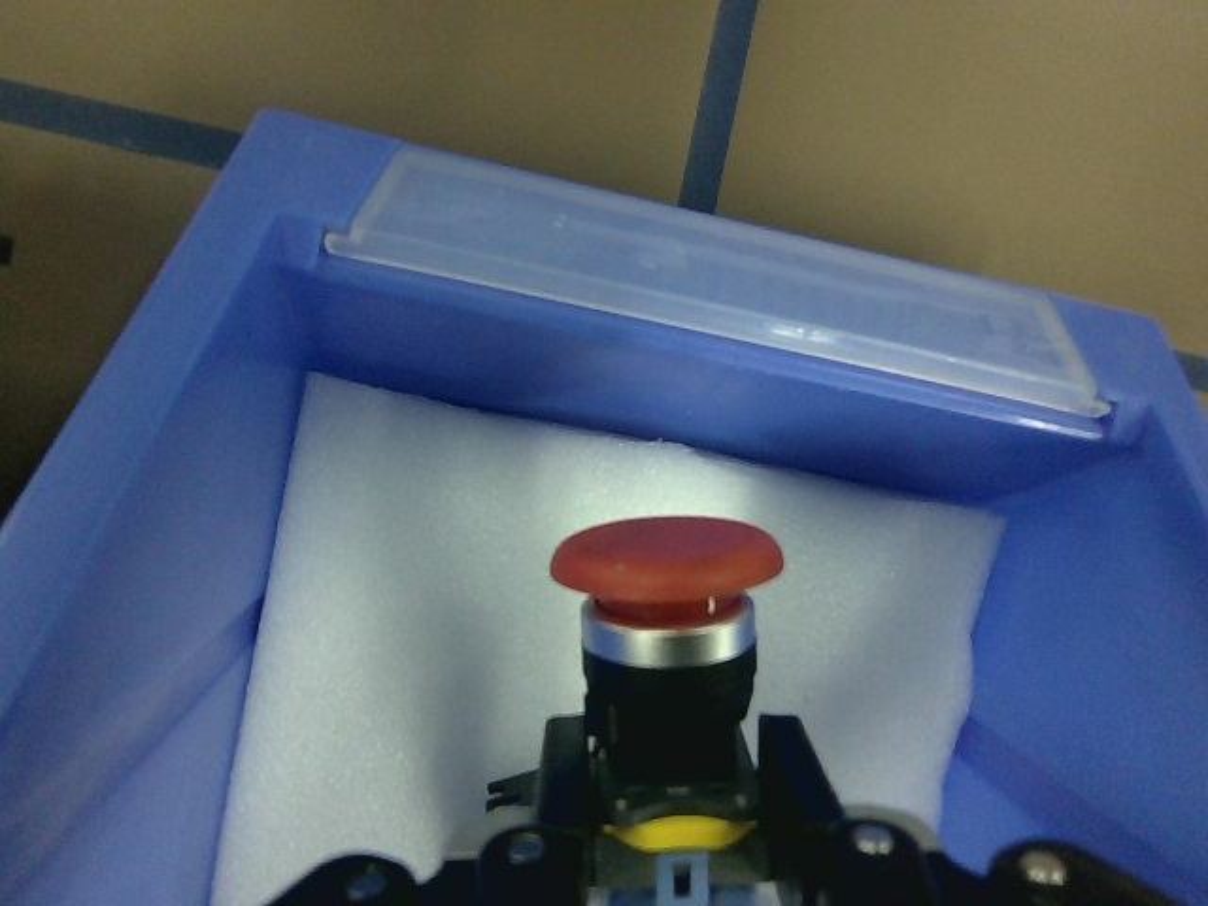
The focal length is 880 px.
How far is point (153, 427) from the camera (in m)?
0.12
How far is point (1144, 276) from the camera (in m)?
0.25
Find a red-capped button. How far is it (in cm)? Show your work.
Position in the image: (661, 567)
Edge pixels: (552, 570), (780, 570)
Size in pixels = 780 − 552 = 228 px
Physical size ≈ 3.7 cm
Distance = focal length × physical size ÷ size in pixels = 880 × 3.7 ÷ 228 = 14.3 cm
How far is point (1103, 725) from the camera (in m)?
0.18
